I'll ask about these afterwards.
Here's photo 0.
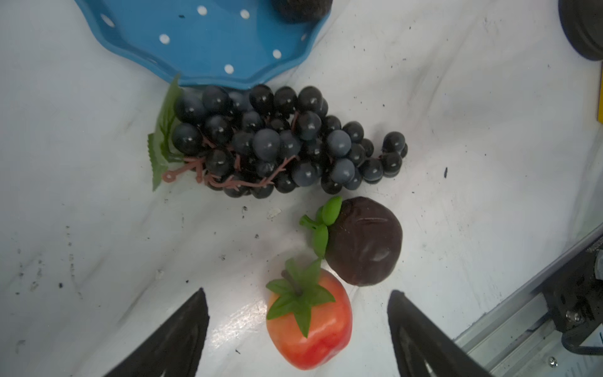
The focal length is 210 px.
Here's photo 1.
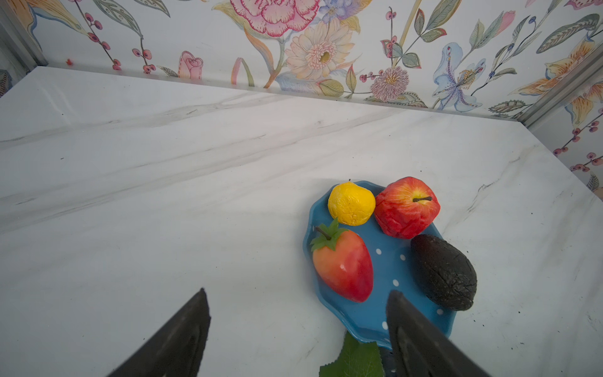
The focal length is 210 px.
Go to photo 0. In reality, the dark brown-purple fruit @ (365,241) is 0.048 meters wide.
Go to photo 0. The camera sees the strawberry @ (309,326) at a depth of 0.127 meters.
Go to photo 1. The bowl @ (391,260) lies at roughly 0.270 meters from the camera.
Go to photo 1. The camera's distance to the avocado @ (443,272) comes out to 0.218 meters.
